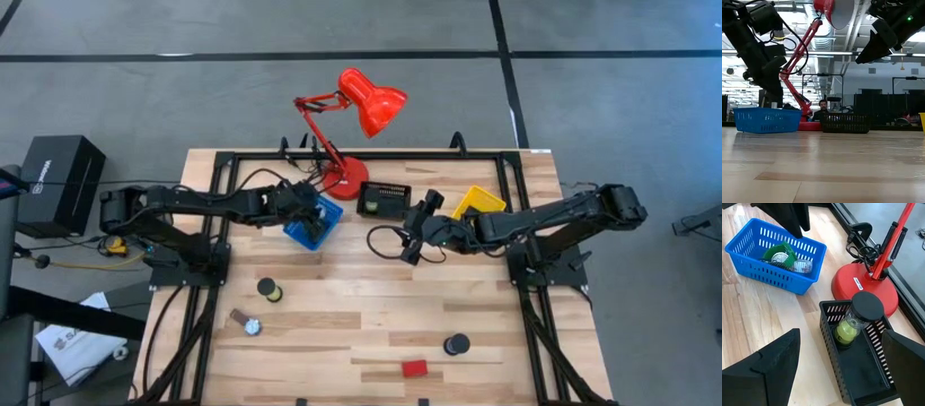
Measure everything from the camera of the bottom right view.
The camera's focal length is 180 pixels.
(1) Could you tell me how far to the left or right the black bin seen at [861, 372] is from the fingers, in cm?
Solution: right: 4.7 cm
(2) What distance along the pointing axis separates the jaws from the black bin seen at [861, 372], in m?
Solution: around 0.139 m
